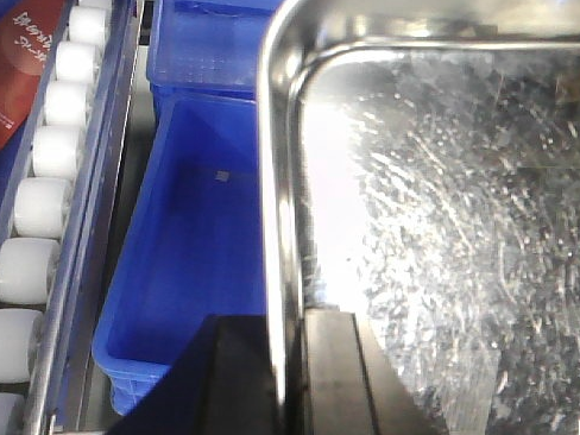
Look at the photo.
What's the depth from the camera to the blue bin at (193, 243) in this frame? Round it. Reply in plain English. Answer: It's 86cm away.
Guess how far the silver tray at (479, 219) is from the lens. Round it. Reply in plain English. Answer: Estimated at 16cm.
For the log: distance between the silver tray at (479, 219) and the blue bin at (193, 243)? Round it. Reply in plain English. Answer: Approximately 72cm.
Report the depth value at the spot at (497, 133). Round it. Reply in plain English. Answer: About 17cm.
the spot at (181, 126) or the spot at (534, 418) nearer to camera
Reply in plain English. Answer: The spot at (534, 418) is closer.
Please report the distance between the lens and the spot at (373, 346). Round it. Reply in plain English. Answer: That's 10cm.
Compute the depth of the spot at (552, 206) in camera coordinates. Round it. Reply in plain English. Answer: Roughly 17cm.
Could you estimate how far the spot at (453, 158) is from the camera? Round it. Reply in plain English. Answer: The camera is 16cm from the spot at (453, 158).
